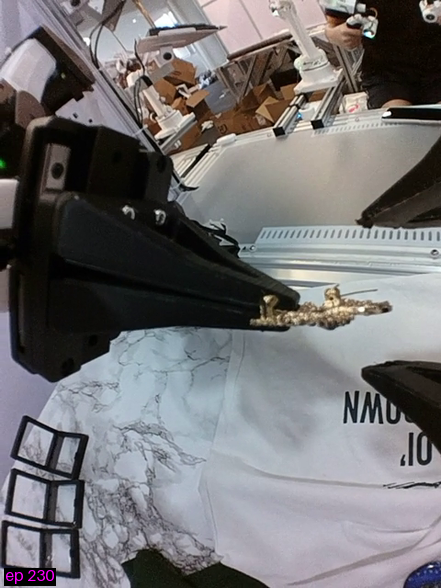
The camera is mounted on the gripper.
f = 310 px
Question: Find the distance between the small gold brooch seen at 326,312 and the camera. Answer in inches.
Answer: 3.1

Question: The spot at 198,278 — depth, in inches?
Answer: 3.4

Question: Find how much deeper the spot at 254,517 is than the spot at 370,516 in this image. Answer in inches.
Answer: 1.8

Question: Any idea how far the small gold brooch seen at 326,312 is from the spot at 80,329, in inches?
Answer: 3.0

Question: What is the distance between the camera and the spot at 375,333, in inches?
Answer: 11.5

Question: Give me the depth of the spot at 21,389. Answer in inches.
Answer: 19.4

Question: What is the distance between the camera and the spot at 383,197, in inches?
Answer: 3.0

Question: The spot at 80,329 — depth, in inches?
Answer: 3.8

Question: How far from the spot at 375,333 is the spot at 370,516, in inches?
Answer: 6.9

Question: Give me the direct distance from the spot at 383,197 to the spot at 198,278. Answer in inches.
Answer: 2.2

